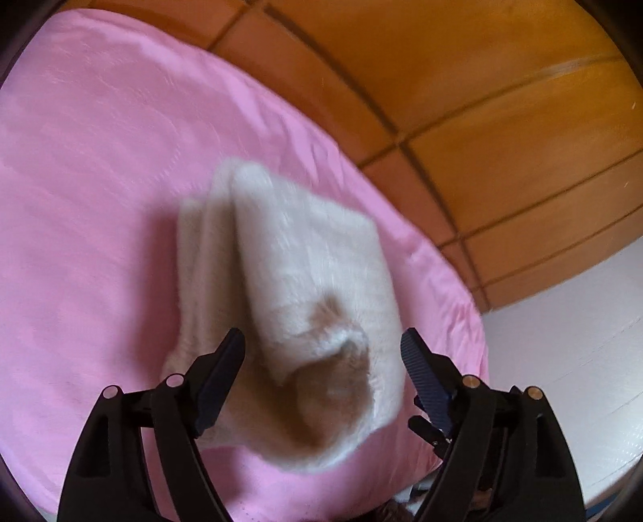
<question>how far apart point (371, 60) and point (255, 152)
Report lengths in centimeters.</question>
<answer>28.8 centimetres</answer>
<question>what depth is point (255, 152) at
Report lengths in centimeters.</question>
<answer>That's 27.0 centimetres.</answer>
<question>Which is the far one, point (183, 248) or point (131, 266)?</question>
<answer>My answer is point (183, 248).</answer>
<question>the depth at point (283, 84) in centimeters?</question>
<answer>Somewhere near 36.2 centimetres.</answer>
